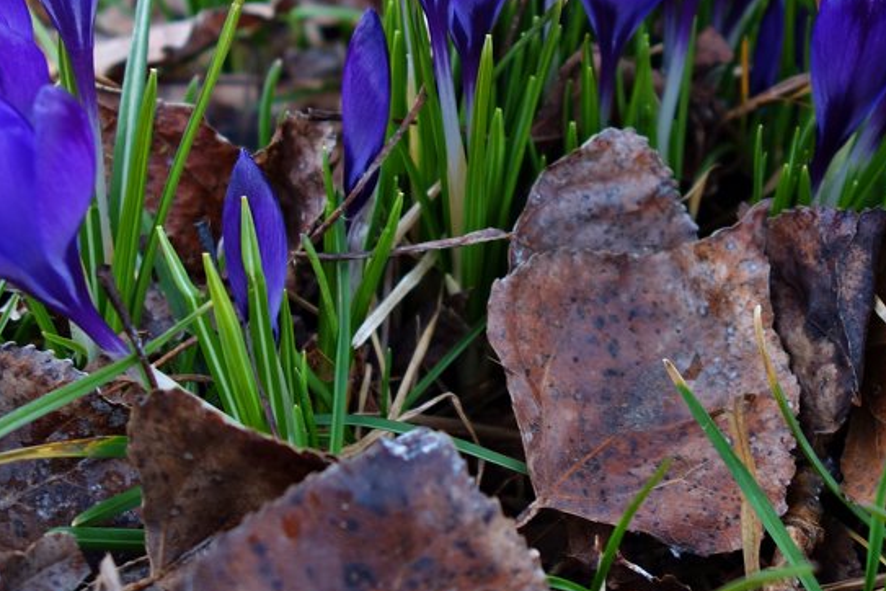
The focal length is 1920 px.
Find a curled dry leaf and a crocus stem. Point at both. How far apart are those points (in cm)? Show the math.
Curled dry leaf: pixel (625, 342), depth ≈ 29.0 cm
Crocus stem: pixel (451, 134), depth ≈ 30.0 cm
Difference across the image ≈ 4.1 cm
Depth difference = 30.0 - 29.0 = 1.0 cm
Distance = √(difference across the image² + depth difference²) = √(4.1² + 1.0²) = 4.2 cm
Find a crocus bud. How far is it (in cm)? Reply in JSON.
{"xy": [263, 237], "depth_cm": 28.0}
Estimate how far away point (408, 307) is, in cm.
31.9
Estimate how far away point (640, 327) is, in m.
0.291
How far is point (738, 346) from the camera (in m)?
0.287
